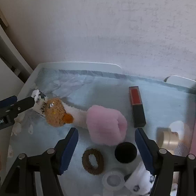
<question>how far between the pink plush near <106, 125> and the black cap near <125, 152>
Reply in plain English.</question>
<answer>Measured point to point, the pink plush near <106, 125> and the black cap near <125, 152> are 57 mm apart.</answer>
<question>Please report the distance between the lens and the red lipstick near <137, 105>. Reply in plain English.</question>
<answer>Along the camera's viewing axis, the red lipstick near <137, 105> is 201 mm out.</answer>
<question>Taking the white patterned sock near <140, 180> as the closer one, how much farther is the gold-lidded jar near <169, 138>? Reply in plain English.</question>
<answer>Depth-wise, the gold-lidded jar near <169, 138> exceeds the white patterned sock near <140, 180> by 27 mm.</answer>
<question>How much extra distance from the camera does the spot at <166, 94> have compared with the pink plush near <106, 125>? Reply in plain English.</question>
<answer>Relative to the camera, the spot at <166, 94> is deeper than the pink plush near <106, 125> by 68 mm.</answer>
